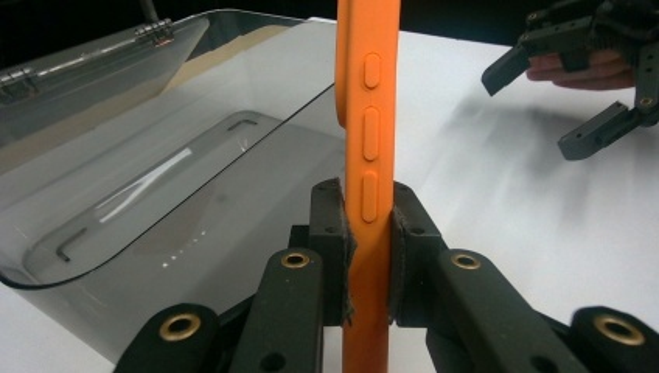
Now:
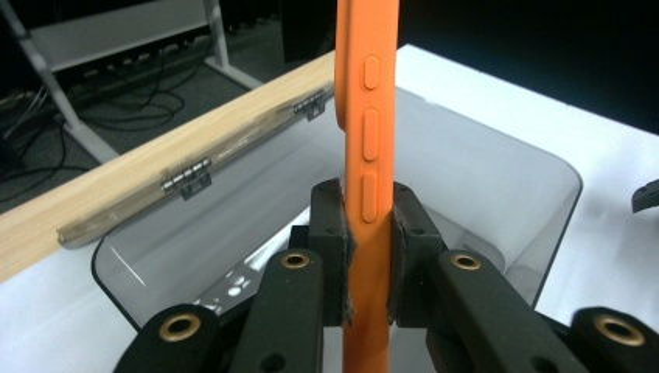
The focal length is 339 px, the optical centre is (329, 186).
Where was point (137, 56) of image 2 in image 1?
hidden
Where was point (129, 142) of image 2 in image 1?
hidden
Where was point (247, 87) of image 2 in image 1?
hidden
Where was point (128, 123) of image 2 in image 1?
hidden
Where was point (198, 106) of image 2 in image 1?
hidden
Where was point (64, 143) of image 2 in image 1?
hidden
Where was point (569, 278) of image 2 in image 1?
[438, 162]
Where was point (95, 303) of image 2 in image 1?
out of view
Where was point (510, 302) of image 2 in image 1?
on the gripper
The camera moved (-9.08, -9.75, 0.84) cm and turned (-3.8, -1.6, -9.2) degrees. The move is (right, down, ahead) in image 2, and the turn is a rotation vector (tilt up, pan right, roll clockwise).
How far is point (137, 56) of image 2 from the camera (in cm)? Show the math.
Match in image 1: hidden, so can't triangulate
Depth: about 179.7 cm
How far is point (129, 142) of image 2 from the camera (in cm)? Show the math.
Match in image 1: hidden, so can't triangulate
Depth: about 139.2 cm
